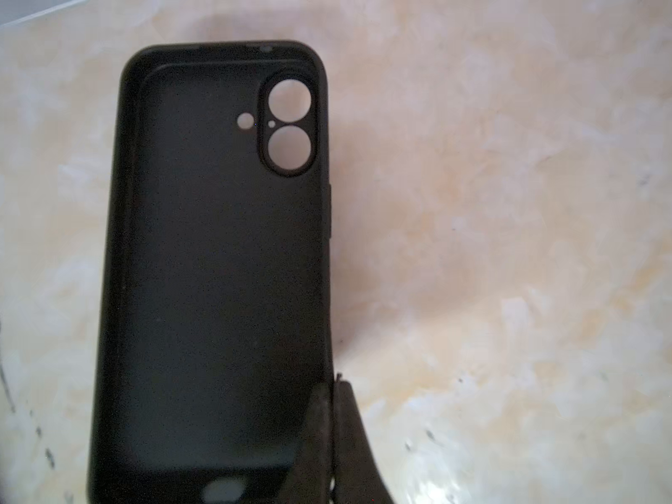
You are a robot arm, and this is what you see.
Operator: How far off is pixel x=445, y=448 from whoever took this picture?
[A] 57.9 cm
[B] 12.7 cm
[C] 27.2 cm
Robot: [B] 12.7 cm
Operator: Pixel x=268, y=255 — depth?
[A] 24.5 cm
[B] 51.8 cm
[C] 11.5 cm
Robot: [C] 11.5 cm
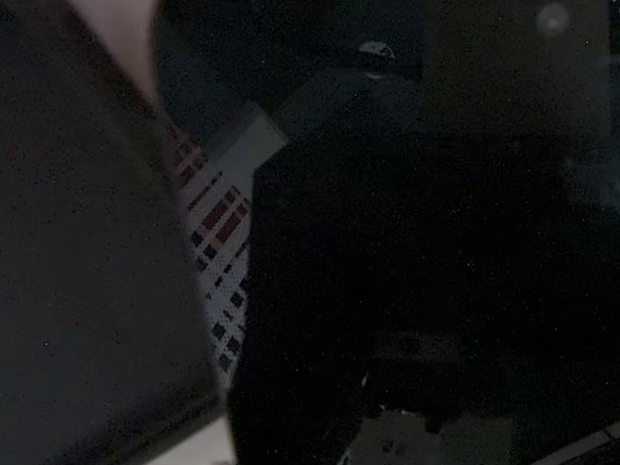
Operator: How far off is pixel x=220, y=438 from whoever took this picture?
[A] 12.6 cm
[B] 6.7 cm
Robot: [A] 12.6 cm
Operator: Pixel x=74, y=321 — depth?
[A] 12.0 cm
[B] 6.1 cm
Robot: [A] 12.0 cm
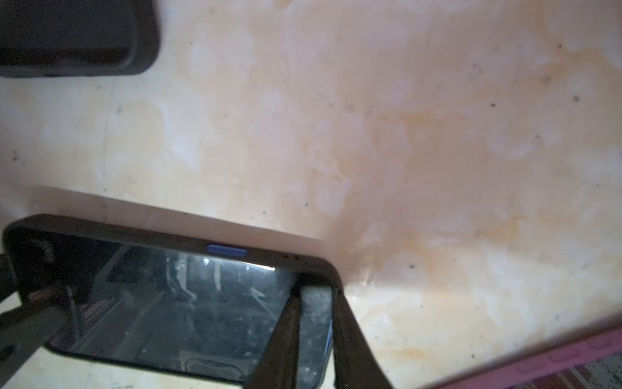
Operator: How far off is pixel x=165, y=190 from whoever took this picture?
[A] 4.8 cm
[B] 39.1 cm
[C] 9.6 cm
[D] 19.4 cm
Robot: [C] 9.6 cm
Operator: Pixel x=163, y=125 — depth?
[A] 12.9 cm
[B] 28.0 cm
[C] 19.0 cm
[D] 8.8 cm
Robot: [D] 8.8 cm
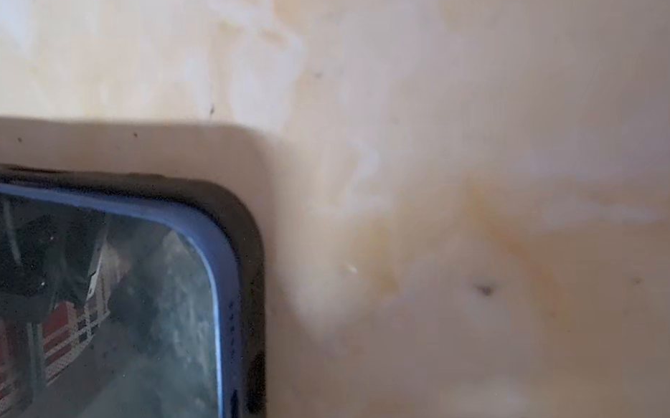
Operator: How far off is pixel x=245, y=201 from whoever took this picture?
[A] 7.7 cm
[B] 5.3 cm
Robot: [A] 7.7 cm
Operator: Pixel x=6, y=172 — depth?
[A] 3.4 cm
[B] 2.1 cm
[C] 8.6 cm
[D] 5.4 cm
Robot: [C] 8.6 cm
